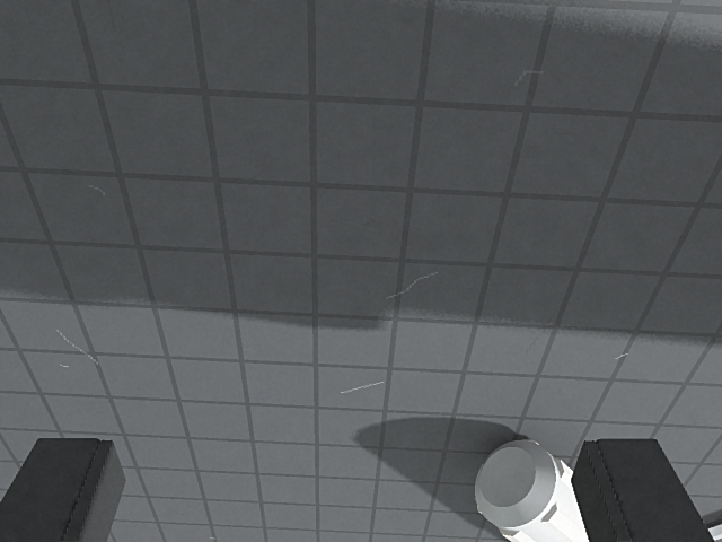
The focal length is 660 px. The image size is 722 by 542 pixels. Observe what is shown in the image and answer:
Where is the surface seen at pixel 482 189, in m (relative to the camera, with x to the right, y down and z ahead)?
(0.018, -0.012, 0.101)

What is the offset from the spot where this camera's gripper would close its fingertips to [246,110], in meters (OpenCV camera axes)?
(-0.014, -0.052, -0.011)

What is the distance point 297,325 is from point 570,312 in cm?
5.0

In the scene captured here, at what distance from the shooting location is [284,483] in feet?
0.544

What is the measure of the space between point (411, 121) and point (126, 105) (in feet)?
0.131

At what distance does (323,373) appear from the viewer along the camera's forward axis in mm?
134

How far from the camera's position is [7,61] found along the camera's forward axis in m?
0.089

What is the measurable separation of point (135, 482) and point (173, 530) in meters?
0.027

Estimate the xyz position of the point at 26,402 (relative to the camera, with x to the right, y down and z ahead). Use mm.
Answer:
(-73, 29, 145)

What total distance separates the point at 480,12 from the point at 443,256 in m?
0.041

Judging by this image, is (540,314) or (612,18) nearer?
(612,18)

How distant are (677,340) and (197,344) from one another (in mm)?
91

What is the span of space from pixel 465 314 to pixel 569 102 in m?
0.044

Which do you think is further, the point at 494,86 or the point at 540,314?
the point at 540,314

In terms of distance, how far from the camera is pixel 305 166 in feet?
0.324

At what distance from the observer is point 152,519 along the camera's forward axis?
0.598 feet

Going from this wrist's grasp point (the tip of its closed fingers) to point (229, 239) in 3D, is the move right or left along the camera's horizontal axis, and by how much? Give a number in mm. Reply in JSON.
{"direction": "left", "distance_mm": 20}

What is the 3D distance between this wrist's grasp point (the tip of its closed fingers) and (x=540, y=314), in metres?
0.043

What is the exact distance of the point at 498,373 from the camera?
0.132m

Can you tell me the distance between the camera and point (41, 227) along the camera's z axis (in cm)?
10.9

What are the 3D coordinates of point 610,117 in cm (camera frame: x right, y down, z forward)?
(3.4, -2.1, 9.2)

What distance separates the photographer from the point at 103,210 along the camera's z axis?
10.6cm

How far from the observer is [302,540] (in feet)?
0.617
